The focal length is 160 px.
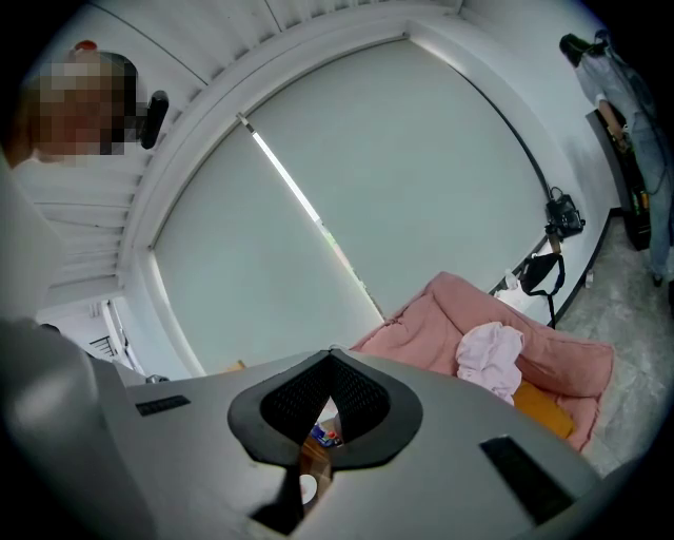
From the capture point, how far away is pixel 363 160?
773mm

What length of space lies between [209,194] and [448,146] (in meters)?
1.679

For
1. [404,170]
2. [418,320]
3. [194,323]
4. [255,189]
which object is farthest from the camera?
[194,323]

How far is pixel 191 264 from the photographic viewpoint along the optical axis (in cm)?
109.0

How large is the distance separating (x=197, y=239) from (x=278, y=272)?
810mm

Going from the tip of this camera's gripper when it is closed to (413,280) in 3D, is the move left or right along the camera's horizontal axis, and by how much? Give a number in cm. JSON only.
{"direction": "right", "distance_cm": 43.1}

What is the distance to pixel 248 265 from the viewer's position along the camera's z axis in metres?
1.006

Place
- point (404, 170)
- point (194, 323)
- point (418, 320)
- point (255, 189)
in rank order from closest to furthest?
point (418, 320) < point (404, 170) < point (255, 189) < point (194, 323)

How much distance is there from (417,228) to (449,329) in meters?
0.519

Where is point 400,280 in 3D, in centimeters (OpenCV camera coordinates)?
(35.4, 6.3, 82.2)

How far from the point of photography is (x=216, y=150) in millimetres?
907

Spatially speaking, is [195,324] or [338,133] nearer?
[338,133]

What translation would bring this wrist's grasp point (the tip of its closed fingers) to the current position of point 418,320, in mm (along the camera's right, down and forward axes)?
(329, 147, 451)

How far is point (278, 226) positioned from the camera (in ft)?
3.052

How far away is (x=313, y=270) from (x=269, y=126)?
3.426 feet

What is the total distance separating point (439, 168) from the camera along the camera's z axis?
0.715m

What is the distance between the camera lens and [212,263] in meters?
1.051

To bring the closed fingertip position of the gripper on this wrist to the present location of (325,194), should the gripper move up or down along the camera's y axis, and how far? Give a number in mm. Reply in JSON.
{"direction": "up", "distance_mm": 461}

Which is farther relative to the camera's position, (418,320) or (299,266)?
(299,266)

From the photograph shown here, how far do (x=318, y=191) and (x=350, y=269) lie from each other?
18.82 inches

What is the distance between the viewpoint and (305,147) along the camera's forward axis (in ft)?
2.660

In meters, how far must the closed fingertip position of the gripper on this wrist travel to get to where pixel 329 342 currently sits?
1.007

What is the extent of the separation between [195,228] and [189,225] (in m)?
0.103

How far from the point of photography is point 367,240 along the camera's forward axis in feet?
2.710

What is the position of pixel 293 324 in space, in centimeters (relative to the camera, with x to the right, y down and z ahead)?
(-28.5, 37.9, 102.3)

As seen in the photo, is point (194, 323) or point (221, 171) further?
point (194, 323)

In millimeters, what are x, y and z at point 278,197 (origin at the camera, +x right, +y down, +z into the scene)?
(-349, -434, 900)
